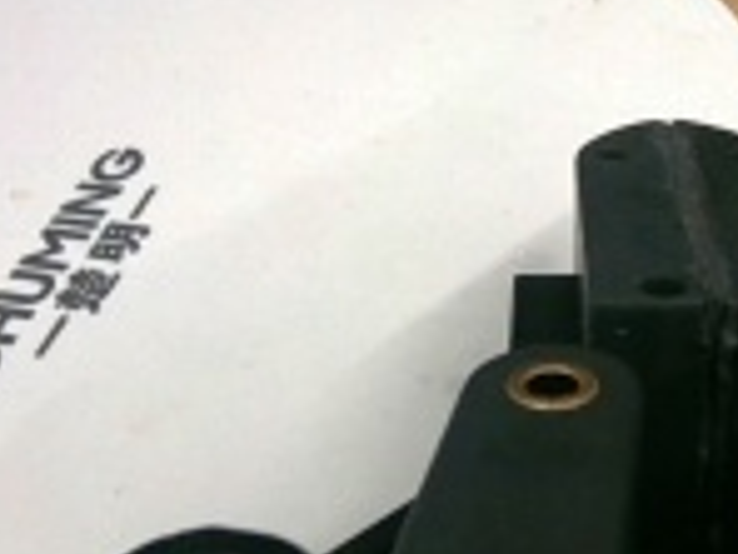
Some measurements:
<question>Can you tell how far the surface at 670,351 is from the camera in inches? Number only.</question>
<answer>3.1</answer>
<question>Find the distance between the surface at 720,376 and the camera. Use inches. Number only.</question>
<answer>3.1</answer>
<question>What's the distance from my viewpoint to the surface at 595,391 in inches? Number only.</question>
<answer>2.9</answer>
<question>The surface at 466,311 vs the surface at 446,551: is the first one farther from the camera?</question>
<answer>Yes.</answer>
